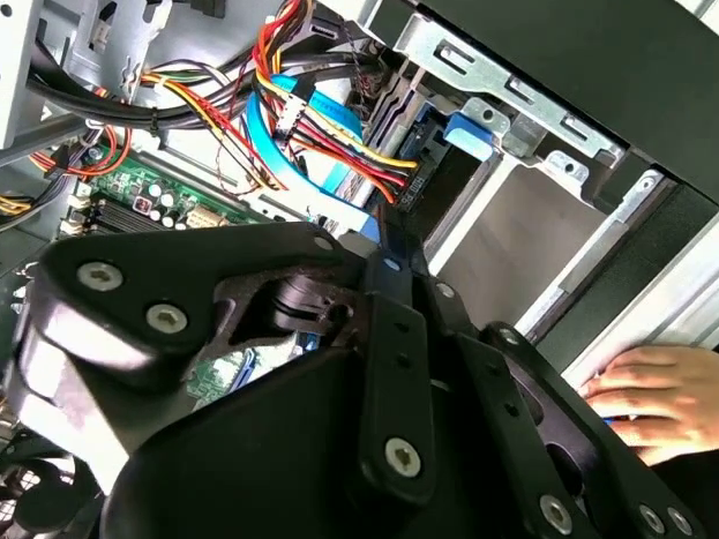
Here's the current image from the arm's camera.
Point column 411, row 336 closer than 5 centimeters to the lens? No.
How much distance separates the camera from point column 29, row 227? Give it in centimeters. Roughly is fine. About 33 centimeters.
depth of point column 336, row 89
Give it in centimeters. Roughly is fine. About 29 centimeters.
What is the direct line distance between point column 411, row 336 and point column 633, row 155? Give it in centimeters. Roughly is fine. About 11 centimeters.
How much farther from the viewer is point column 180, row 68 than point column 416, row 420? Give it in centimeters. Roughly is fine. About 20 centimeters.
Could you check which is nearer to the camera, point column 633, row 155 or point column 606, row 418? Point column 633, row 155.
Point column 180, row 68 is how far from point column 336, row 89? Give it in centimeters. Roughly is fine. About 9 centimeters.
